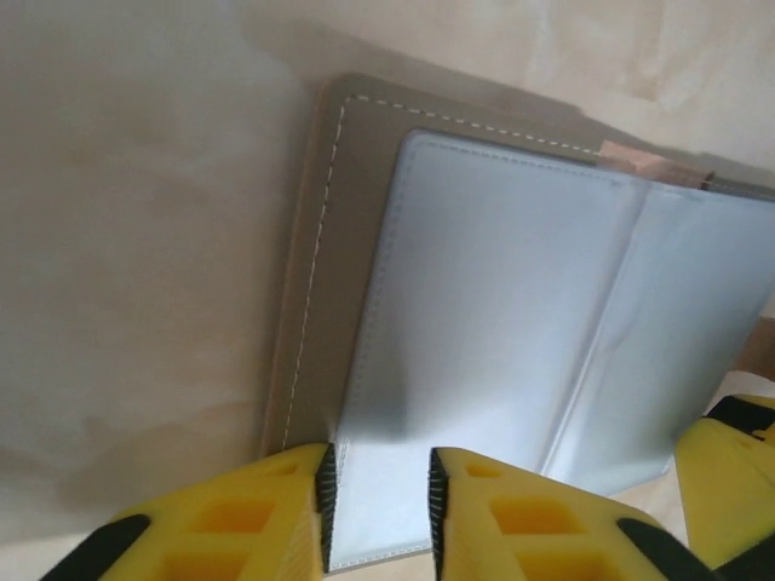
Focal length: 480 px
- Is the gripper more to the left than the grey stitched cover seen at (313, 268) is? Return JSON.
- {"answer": false}
